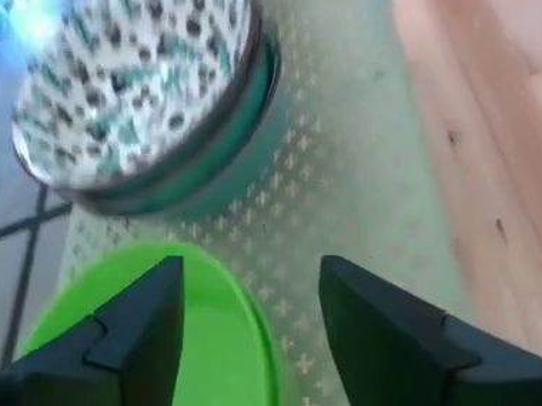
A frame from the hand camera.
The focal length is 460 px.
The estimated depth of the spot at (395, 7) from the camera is 43.9 cm.
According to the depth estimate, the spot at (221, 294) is 18.0 cm from the camera.
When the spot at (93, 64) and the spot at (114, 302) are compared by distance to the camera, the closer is the spot at (114, 302).
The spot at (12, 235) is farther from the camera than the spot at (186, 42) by 183.4 cm.
